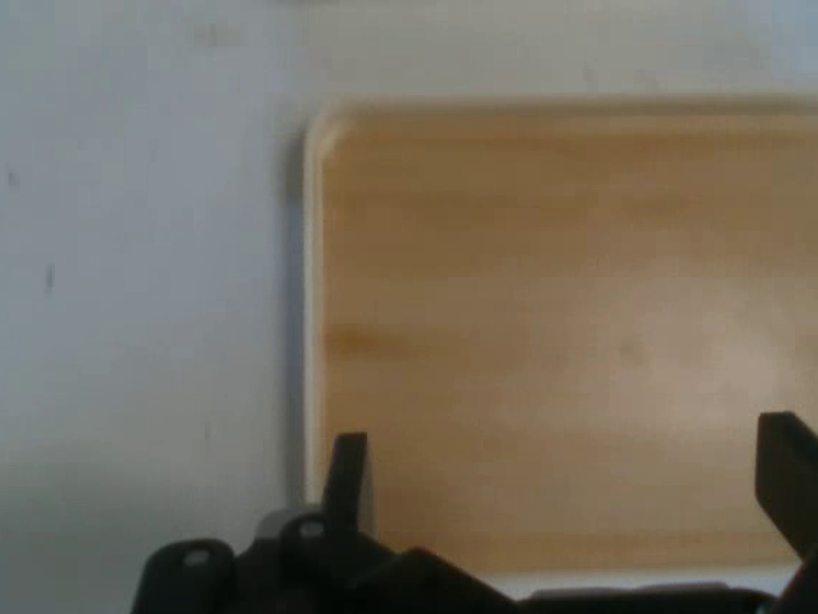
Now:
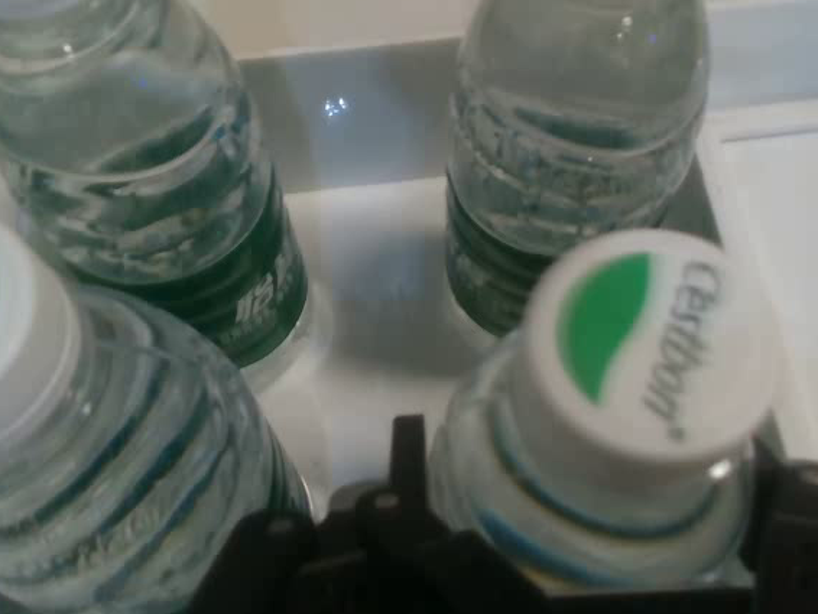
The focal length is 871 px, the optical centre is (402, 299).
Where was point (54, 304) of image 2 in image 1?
out of view
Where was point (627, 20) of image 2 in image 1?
out of view
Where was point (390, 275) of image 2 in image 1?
out of view
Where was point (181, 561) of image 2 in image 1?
out of view
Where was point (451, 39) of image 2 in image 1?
out of view
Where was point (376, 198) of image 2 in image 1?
out of view
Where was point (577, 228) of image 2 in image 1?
out of view
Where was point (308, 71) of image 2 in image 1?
out of view
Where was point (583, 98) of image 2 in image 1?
out of view
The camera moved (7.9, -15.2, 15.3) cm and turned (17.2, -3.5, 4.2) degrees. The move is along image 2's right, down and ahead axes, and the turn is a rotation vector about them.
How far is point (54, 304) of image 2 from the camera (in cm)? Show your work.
In image 1: out of view, so can't triangulate
Estimated depth ≈ 11.4 cm
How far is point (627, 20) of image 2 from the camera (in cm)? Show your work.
In image 1: out of view, so can't triangulate
Estimated depth ≈ 16.7 cm
